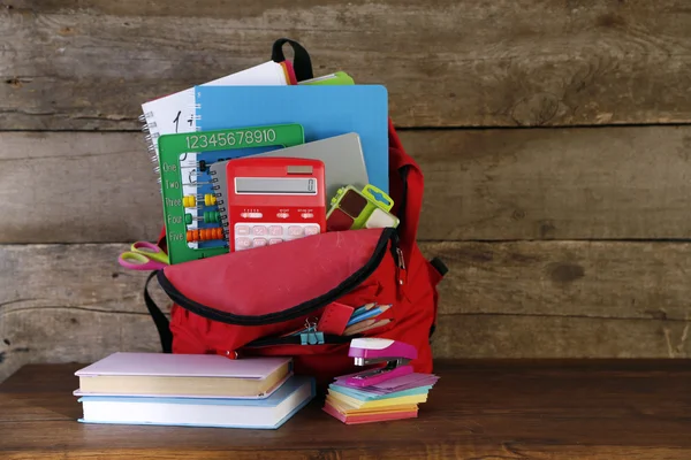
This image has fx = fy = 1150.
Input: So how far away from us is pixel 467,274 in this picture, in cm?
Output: About 147.9 cm.
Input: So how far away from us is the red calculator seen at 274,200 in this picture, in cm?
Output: About 117.3 cm.
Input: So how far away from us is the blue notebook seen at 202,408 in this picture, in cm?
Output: About 113.0 cm.
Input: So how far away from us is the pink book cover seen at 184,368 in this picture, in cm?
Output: About 115.4 cm.
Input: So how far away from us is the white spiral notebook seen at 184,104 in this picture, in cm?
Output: About 127.0 cm.
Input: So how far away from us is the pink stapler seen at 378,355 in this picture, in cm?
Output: About 113.6 cm.
